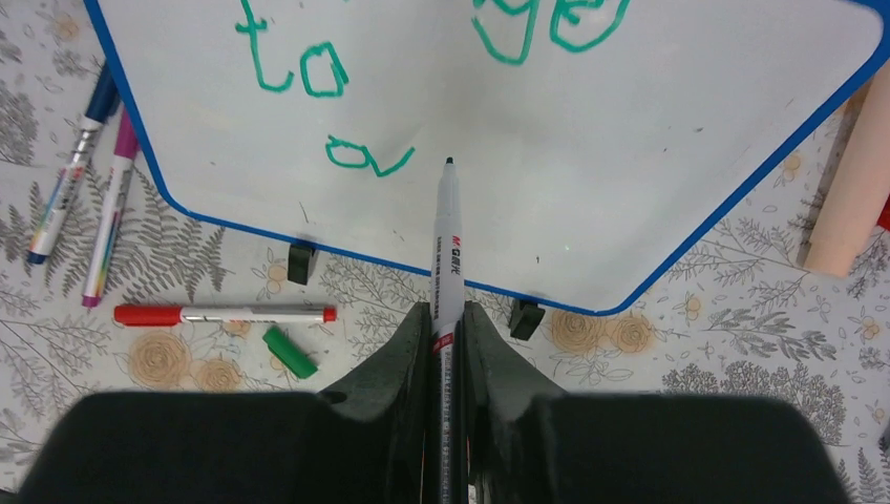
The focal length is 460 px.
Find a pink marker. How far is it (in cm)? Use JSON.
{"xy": [122, 165], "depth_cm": 29.0}
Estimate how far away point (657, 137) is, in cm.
19.9
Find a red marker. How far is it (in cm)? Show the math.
Pixel: (134, 315)
Opposite edges: (114, 316), (336, 316)
Size in pixels = 336 − 114 = 222 px
Physical size ≈ 14.2 cm
Distance = focal length × physical size / size in pixels = 460 × 14.2 / 222 = 29.4 cm
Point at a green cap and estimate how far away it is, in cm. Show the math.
Pixel: (282, 349)
Opposite edges: (267, 332), (310, 375)
Size in pixels = √((310 − 267)² + (375 − 332)²) = 61 px
Physical size ≈ 4.1 cm
Distance = focal length × physical size / size in pixels = 460 × 4.1 / 61 = 30.9 cm
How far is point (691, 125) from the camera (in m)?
0.19
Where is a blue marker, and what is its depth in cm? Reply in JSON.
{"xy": [103, 102], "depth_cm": 28.8}
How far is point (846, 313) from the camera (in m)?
0.34
